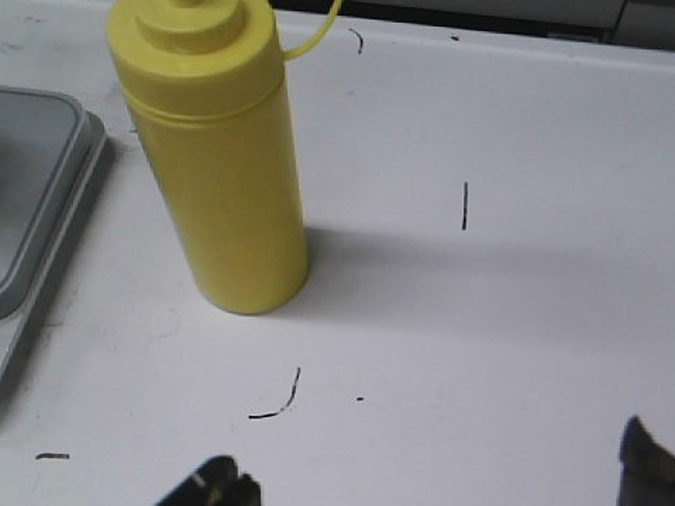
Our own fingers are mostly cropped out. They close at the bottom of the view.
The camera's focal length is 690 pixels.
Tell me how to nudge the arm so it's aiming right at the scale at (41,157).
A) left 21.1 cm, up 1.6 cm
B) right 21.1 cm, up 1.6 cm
A) left 21.1 cm, up 1.6 cm
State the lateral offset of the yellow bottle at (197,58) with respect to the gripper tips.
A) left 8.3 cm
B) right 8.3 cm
A) left 8.3 cm
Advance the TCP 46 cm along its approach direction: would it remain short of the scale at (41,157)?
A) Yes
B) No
B) No
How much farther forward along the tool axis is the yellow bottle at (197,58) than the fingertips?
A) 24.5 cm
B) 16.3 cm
B) 16.3 cm
